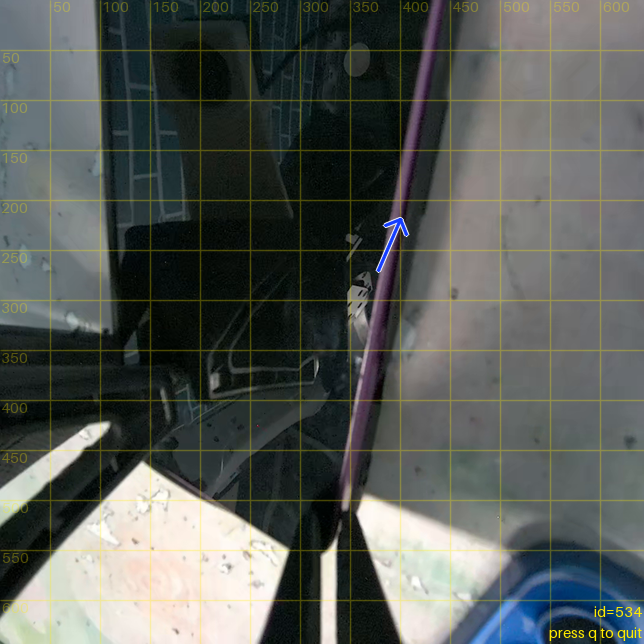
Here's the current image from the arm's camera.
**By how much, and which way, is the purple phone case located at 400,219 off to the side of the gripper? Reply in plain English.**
0.017 meters to the right to line up with the purple phone case located at 400,219.

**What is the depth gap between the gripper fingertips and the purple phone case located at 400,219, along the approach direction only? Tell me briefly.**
0.019 meters in the pointing direction.

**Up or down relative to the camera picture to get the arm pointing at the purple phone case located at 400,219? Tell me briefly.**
Needs to go up.

